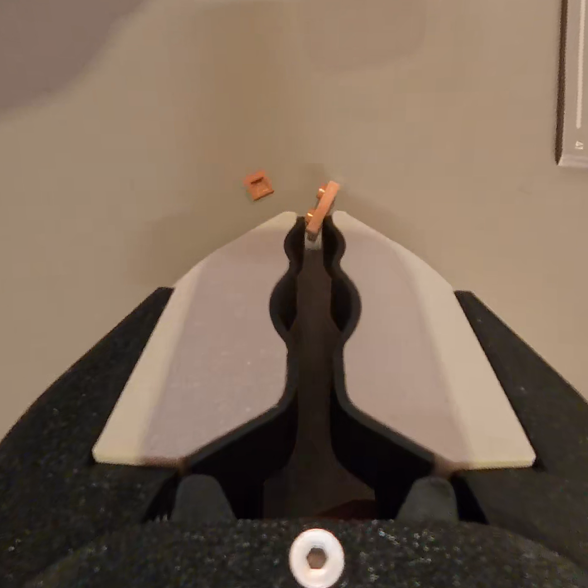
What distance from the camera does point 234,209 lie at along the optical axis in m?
0.161

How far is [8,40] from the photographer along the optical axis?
0.184 metres

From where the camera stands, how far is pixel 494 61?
0.509ft

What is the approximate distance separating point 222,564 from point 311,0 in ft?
0.619

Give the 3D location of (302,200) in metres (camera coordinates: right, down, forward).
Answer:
(0.004, -0.034, 0.158)

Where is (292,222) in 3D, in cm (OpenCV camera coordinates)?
(0.0, -2.0, 11.7)

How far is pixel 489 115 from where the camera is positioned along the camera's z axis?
15.3 cm

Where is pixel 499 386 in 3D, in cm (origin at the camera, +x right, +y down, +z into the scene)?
(3.5, 1.5, 7.5)

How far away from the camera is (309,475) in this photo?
0.476ft

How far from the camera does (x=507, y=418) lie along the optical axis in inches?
2.78

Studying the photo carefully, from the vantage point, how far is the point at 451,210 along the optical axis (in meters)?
0.150

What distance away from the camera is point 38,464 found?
6.7 cm

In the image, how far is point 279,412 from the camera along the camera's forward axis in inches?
2.86
